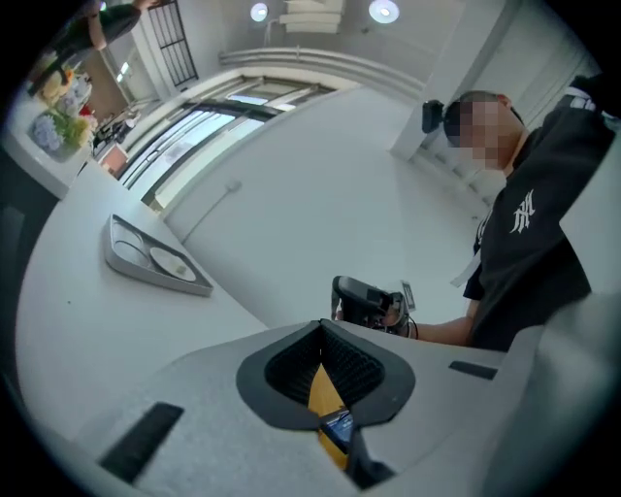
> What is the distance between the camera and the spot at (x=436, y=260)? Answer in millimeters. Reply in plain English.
Relative to the camera, the spot at (x=436, y=260) sits at a depth of 921mm.
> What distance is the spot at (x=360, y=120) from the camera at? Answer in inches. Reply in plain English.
In camera coordinates, the spot at (x=360, y=120) has a depth of 54.3in.
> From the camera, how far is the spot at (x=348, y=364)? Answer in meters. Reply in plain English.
The spot at (x=348, y=364) has a depth from the camera of 0.071m.
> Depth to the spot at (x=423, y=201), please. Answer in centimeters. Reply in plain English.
The z-distance from the camera to the spot at (x=423, y=201) is 108.9cm.
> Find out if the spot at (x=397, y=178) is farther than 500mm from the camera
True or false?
true
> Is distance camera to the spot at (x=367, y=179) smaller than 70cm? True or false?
false
